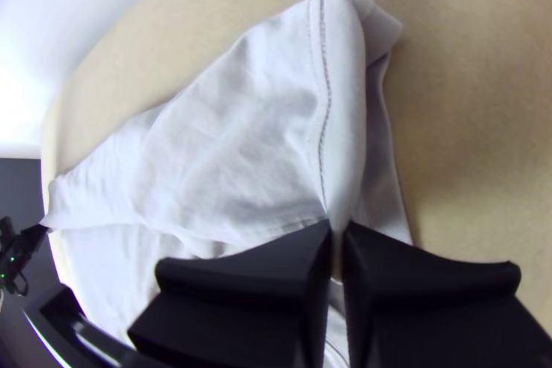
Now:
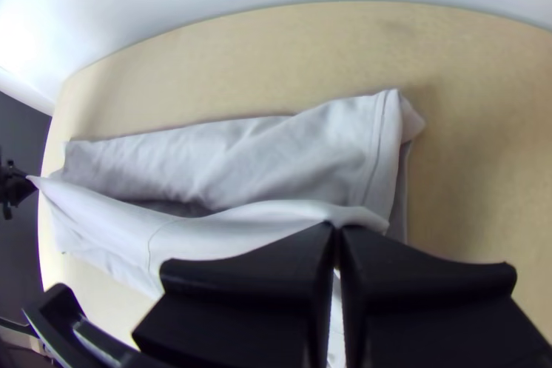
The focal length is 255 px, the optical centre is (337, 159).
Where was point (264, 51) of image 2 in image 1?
[186, 10]
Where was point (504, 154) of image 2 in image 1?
[539, 59]
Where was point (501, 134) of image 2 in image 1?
[527, 31]
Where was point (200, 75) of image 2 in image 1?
[131, 65]
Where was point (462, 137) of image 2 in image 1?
[473, 40]
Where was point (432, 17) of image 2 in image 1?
out of view
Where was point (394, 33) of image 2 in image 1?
out of view
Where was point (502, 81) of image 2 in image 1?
out of view
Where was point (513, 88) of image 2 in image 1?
out of view
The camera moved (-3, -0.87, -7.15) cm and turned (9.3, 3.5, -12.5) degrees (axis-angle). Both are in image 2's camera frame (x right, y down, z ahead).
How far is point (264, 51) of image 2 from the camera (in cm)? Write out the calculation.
Same point in image 1: (186, 10)
Lens distortion: too large to triangulate
Depth ≈ 23.6 cm
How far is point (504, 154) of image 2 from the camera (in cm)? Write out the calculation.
Same point in image 1: (539, 59)
Lens distortion: too large to triangulate
Depth ≈ 18.0 cm
